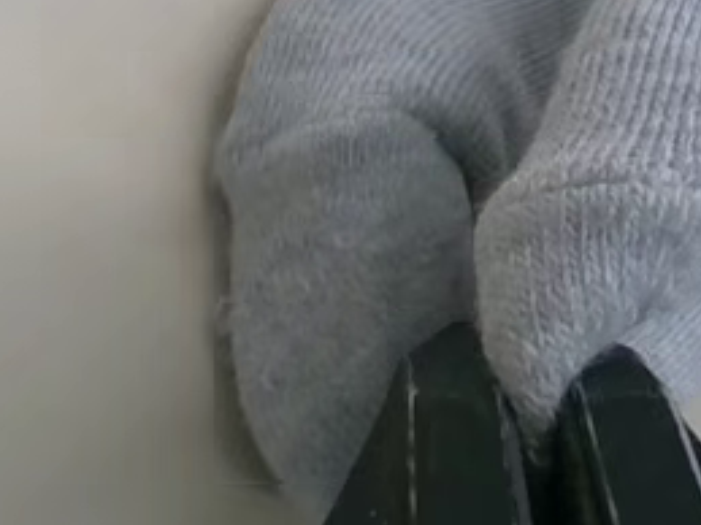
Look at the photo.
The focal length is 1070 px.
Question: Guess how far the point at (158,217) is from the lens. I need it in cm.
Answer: Estimated at 10.9 cm.

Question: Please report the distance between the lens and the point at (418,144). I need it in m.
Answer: Estimated at 0.102 m.

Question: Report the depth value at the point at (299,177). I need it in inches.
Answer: I'd say 3.9 in.

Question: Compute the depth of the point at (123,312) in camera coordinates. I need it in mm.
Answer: It's roughly 103 mm from the lens.

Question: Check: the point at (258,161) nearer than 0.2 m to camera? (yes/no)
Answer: Yes

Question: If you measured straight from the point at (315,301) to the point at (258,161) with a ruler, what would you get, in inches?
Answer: The distance is about 0.6 in.

